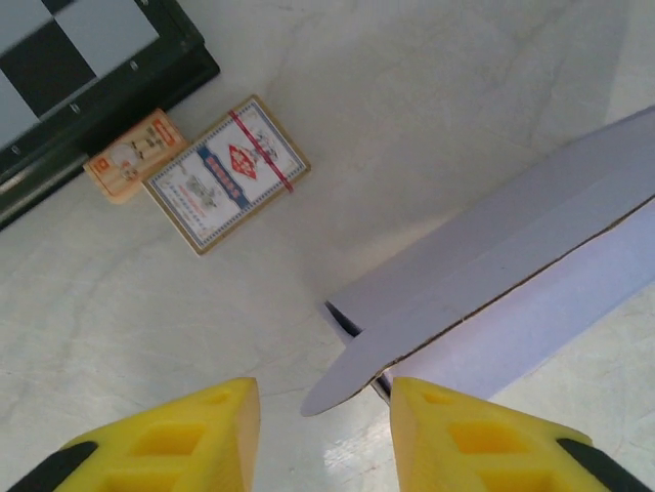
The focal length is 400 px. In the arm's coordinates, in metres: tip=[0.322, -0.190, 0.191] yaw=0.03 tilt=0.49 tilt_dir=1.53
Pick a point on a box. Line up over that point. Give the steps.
Box: pixel (244, 163)
Spot straight below the gripper: (312, 309)
Gap right in the image ≈ -0.041 m
Gap up in the image ≈ 0.090 m
Image right, in the arm's axes = (cos(yaw), sin(yaw)) = (cos(0.03), sin(0.03)) = (1.000, 0.030)
Image up, in the arm's axes = (-sin(yaw), cos(yaw)) = (-0.030, 1.000)
Move = gap right * image right + gap up * image up = -0.041 * (1.000, 0.030) + 0.090 * (-0.030, 1.000) = (-0.044, 0.089) m
Goal = tip + move = (0.322, -0.190) + (-0.044, 0.089) = (0.278, -0.101) m
Distance to move = sqrt((-0.044)^2 + 0.089^2) = 0.099 m
Lined up already (within 0.02 m)? 0.099 >= 0.02, so no
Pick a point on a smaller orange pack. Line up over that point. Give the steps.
Smaller orange pack: pixel (119, 169)
Spot straight below the gripper: (312, 309)
Gap right in the image ≈ -0.118 m
Gap up in the image ≈ 0.089 m
Image right, in the arm's axes = (cos(yaw), sin(yaw)) = (cos(0.03), sin(0.03)) = (1.000, 0.030)
Image up, in the arm's axes = (-sin(yaw), cos(yaw)) = (-0.030, 1.000)
Move = gap right * image right + gap up * image up = -0.118 * (1.000, 0.030) + 0.089 * (-0.030, 1.000) = (-0.121, 0.085) m
Goal = tip + move = (0.322, -0.190) + (-0.121, 0.085) = (0.201, -0.105) m
Distance to move = sqrt((-0.121)^2 + 0.085^2) = 0.148 m
Lined up already (within 0.02 m)? 0.148 >= 0.02, so no
